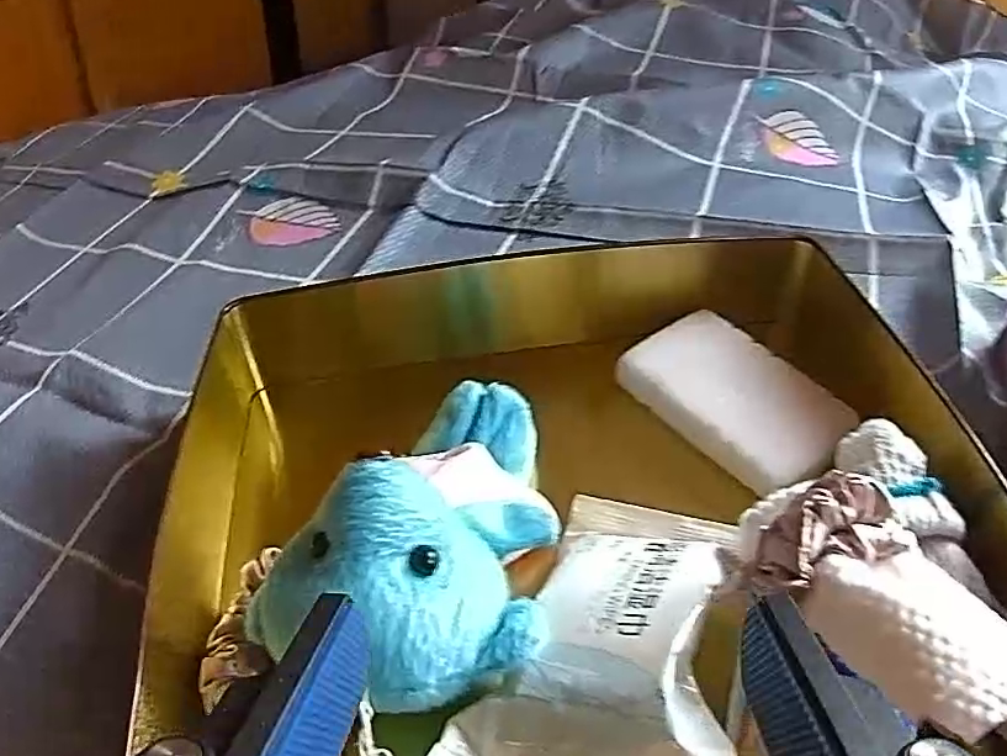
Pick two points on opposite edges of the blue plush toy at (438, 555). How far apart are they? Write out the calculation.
Real span ≈ 7.4 cm
Opposite edges: (338, 479), (542, 635)
Span in pixels = √((542 - 338)² + (635 - 479)²) = 257 px
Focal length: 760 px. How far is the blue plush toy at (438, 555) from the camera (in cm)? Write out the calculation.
Distance from the camera = focal length × real span / span in pixels = 760 × 7.4 / 257 = 21.9 cm
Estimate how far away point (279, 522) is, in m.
0.296
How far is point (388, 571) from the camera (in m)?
0.201
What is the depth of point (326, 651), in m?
0.102
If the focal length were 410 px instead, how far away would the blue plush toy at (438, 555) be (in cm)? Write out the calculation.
Distance from the camera = focal length × real span / span in pixels = 410 × 7.4 / 257 = 11.8 cm
